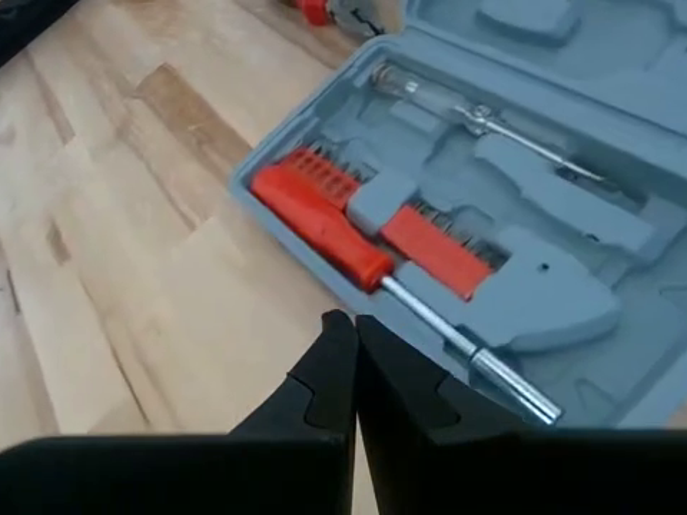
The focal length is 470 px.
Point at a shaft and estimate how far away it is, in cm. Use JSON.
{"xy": [490, 365], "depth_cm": 17.2}
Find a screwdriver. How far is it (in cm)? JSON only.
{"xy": [282, 188], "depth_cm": 23.8}
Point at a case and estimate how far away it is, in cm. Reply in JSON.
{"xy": [629, 80], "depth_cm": 20.6}
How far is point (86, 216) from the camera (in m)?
0.319
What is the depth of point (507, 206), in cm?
20.3
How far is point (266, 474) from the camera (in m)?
0.036
